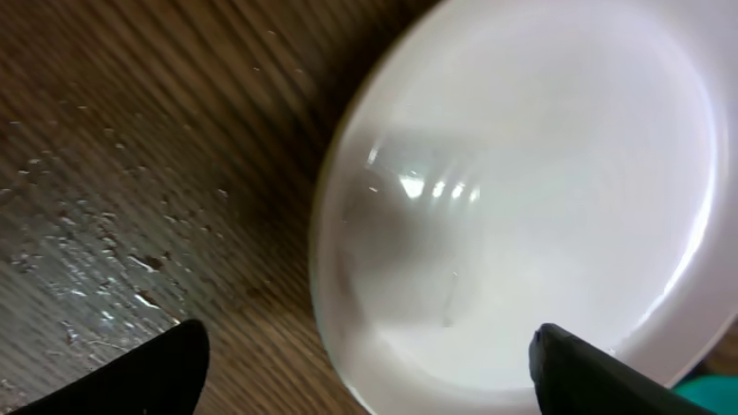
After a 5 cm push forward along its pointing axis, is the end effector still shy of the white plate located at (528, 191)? yes
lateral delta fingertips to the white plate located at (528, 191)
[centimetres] right 6.6
